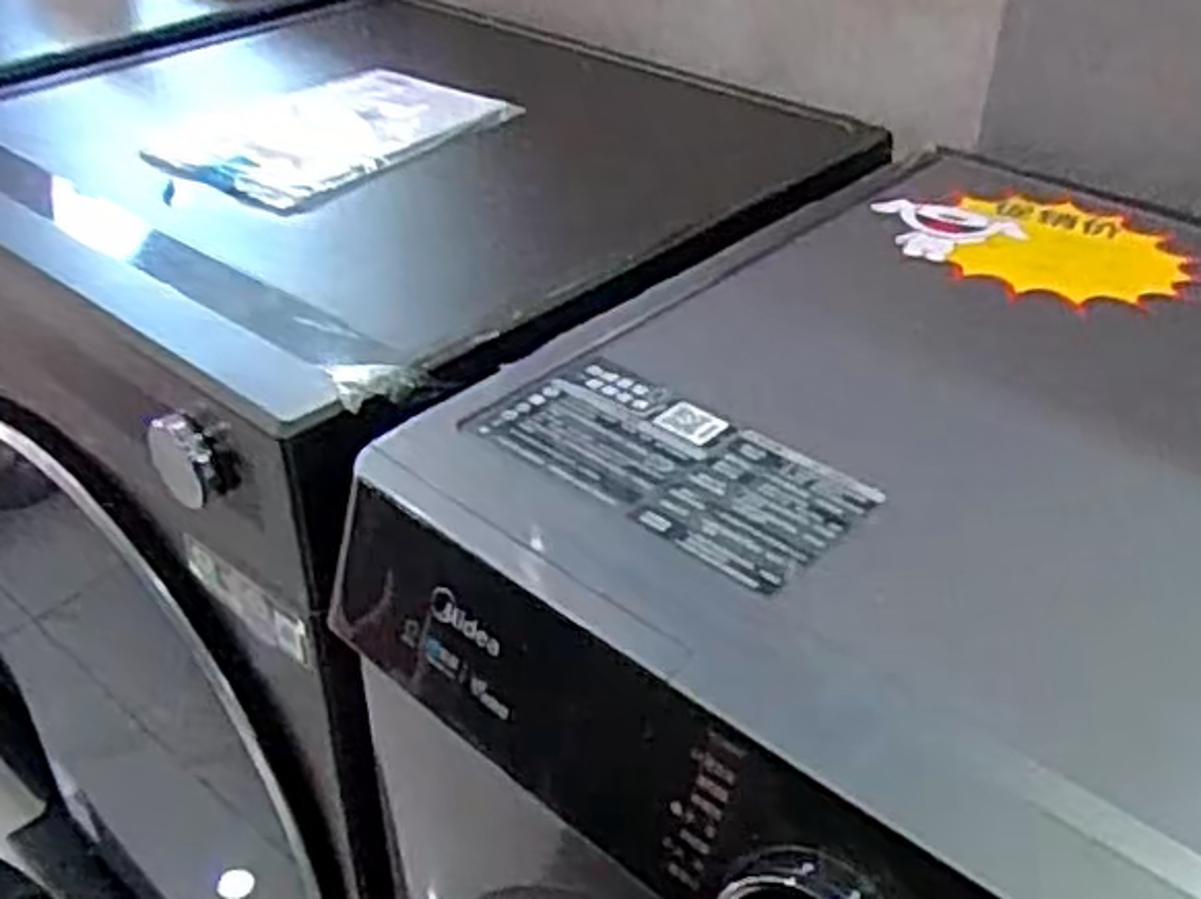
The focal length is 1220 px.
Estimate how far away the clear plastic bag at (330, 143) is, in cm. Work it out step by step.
Edge pixels: (140, 155), (523, 110)
Actual size: about 29.9 cm
Size in pixels = sqrt((523 - 140)^2 + (155 - 110)^2) = 386 px
Depth = focal length * actual size / size in pixels = 1220 * 29.9 / 386 = 94.5 cm
